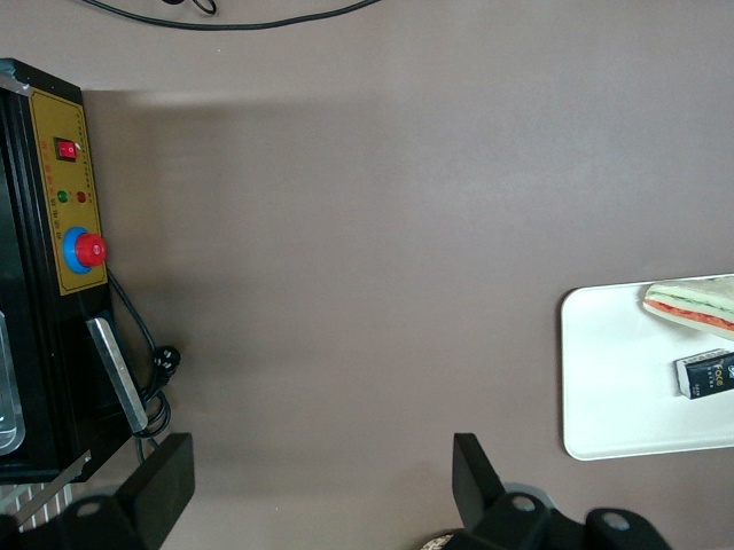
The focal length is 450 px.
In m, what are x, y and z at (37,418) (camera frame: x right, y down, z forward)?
(-0.332, 0.138, 0.441)

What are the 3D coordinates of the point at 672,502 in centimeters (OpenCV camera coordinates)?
(44.7, 32.7, 65.4)

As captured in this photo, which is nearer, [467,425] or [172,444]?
[172,444]

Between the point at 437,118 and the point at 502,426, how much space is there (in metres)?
0.429

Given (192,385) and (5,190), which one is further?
(192,385)

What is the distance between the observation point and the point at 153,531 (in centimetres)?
11.0

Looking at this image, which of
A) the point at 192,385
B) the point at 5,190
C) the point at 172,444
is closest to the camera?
the point at 172,444

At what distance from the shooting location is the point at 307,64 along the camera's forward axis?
0.545 meters

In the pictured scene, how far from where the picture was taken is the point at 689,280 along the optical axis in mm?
585

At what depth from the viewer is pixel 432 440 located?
62.4 centimetres

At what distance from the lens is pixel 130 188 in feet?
1.817

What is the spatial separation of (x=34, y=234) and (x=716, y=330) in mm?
743

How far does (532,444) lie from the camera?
633mm

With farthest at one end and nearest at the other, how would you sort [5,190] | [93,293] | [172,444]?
[93,293], [5,190], [172,444]

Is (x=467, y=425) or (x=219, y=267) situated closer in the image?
(x=219, y=267)

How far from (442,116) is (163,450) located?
525mm

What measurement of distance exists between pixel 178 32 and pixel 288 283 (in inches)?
13.00

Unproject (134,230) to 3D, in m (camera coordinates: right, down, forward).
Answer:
(-0.299, -0.064, 0.562)

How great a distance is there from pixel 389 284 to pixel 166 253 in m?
0.290

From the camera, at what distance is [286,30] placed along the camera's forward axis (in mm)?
537

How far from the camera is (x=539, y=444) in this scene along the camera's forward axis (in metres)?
0.633

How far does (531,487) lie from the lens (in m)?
0.654

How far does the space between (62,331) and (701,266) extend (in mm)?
785
